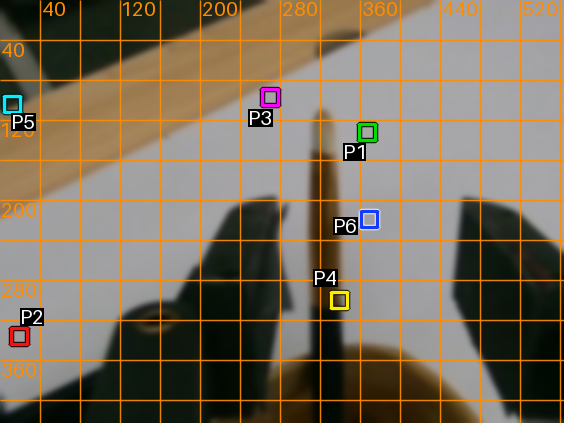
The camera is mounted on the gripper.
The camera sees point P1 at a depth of 27.3 centimeters.
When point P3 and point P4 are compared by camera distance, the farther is point P3.
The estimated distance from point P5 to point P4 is 143.1 centimeters.
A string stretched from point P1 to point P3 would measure 6.1 centimeters.
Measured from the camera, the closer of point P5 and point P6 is point P6.
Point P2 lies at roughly 21.4 centimeters from the camera.
